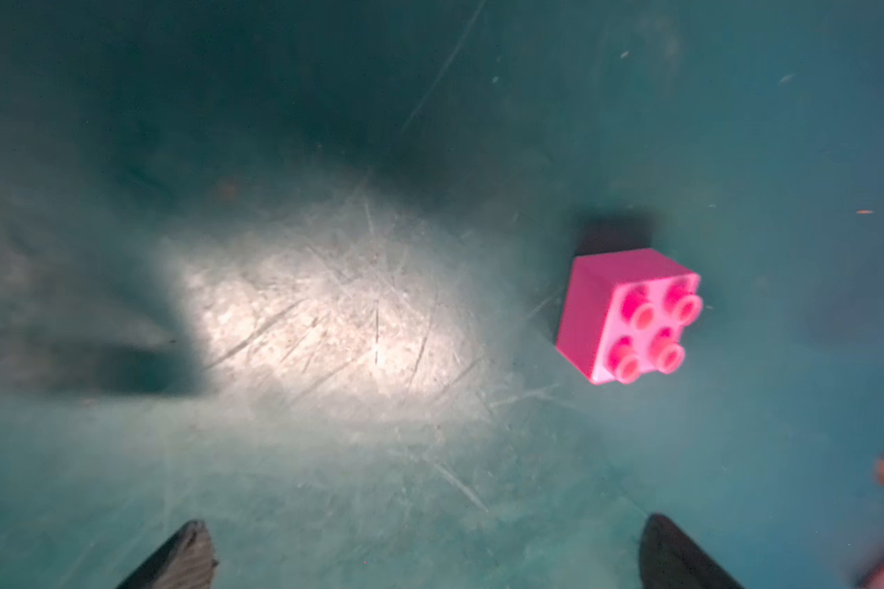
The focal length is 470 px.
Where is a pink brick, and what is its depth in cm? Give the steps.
Pixel: (630, 308)
Opposite edges: (617, 380), (645, 249)
Size in pixels = √((645 - 617)² + (380 - 249)²) = 134 px
True size ≈ 3.9 cm
Distance = focal length × true size / size in pixels = 470 × 3.9 / 134 = 13.7 cm
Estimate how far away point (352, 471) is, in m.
0.14
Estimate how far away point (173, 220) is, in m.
0.09
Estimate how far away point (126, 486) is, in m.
0.12
